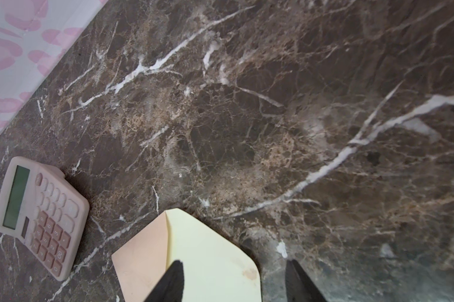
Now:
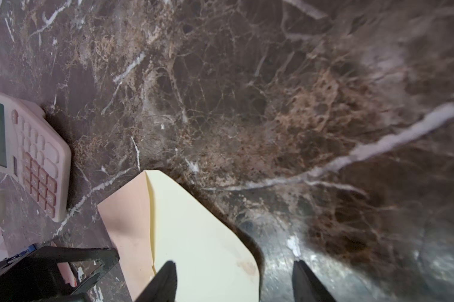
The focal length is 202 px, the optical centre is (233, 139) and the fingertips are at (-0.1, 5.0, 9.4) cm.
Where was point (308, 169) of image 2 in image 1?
[284, 192]
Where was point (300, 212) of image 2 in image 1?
[283, 223]
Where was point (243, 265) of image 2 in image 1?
[247, 273]
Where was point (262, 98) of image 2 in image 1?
[252, 150]
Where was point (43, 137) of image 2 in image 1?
[65, 195]
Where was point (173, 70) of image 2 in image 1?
[190, 135]
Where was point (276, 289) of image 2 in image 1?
[273, 290]
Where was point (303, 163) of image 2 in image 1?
[280, 189]
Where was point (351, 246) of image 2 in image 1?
[317, 240]
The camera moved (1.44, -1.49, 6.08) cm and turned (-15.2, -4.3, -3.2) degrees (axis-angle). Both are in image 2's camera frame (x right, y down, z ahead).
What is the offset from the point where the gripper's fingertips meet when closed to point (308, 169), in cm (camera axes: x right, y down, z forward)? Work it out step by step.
In image 1: (284, 192)
Lens distortion: small, but non-square pixels can throw off triangulation
Depth ≈ 10.0 cm
Right of the camera = (x - centre x) * depth / focal length = (308 - 233) * 10.0 / 202 = 3.7 cm
Down from the camera = (y - centre y) * depth / focal length = (169 - 139) * 10.0 / 202 = 1.5 cm
Offset = (right, down, depth) - fingertips = (3.7, 1.5, 10.0) - (-0.1, 5.0, 9.4) = (3.8, -3.5, 0.6) cm
Between the fingers? no
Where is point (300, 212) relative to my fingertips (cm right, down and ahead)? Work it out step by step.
In image 1: (283, 223)
Lens distortion: small
Corrected for the turn = (283, 223) rotated by (15.2, 4.3, 3.2) degrees = (292, 169)
Disparity in y = 169 - 212 = -43 px
Pixels from centre = 169 - 139 = 30 px
Depth = (focal length * move down - pixels from centre * move ahead) / disparity = (202 * (-1.49) - 30 * 6.08) / (-43) = (-300.98 - 182.4) / (-43) = -483.38 / (-43) = 11.2 cm
Right of the camera ≈ 3.7 cm
Down from the camera ≈ 3.8 cm
Offset = (right, down, depth) - fingertips = (3.7, 3.8, 11.2) - (-0.1, 5.0, 9.4) = (3.8, -1.2, 1.8) cm
Between the fingers? no
